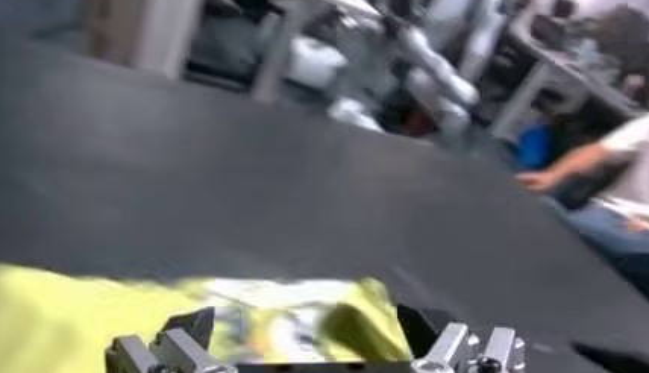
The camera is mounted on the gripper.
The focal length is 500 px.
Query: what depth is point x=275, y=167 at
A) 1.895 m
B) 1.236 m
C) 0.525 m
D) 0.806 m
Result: C
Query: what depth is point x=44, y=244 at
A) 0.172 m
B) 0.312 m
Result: B
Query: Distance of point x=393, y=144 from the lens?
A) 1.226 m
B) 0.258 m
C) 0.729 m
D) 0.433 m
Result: C
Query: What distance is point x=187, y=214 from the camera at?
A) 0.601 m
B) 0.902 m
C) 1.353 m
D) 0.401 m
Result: D
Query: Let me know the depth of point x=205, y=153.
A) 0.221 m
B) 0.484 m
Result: B
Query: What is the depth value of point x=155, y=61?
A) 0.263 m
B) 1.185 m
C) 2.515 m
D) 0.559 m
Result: B
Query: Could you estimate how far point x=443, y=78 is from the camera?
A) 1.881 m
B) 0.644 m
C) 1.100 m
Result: A
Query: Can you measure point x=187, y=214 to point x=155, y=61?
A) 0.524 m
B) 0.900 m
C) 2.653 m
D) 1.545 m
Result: B
